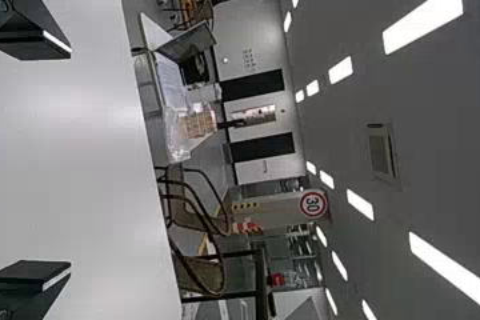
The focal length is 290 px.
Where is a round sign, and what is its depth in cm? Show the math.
Location: (312, 199)
Edges: (314, 190), (314, 218)
Span in pixels = 218 − 190 = 28 px
Actual span ≈ 46.5 cm
Depth = focal length × actual span / span in pixels = 290 × 46.5 / 28 = 481.6 cm
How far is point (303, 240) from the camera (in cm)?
1079.1
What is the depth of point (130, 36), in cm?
304.5
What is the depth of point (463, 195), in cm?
252.9
